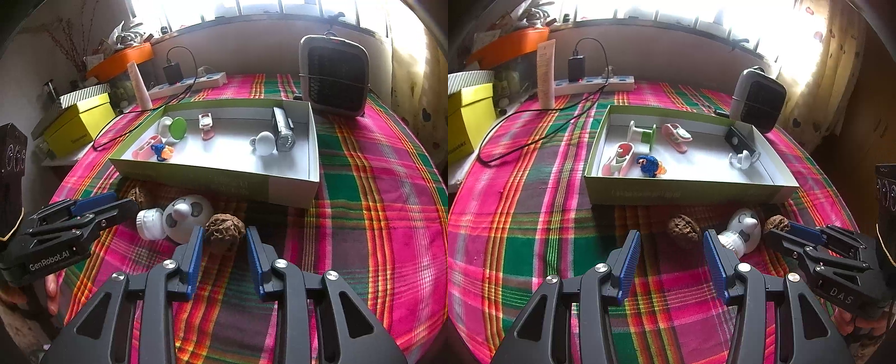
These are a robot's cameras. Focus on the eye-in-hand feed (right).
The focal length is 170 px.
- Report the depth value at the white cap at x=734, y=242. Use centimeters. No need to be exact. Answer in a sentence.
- The distance between the lens and the white cap at x=734, y=242 is 12 cm.
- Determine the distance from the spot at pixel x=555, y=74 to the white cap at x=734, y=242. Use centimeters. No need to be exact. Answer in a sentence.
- The segment joining the spot at pixel x=555, y=74 and the white cap at x=734, y=242 has a length of 67 cm.
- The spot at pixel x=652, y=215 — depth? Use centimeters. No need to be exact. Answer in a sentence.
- The range from the camera to the spot at pixel x=652, y=215 is 15 cm.
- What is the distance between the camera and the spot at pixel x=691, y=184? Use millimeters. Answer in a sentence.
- Along the camera's viewing axis, the spot at pixel x=691, y=184 is 142 mm out.
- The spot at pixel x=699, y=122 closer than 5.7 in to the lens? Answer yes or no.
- no
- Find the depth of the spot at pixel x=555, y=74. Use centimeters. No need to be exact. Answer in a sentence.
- Looking through the camera, the spot at pixel x=555, y=74 is about 39 cm away.
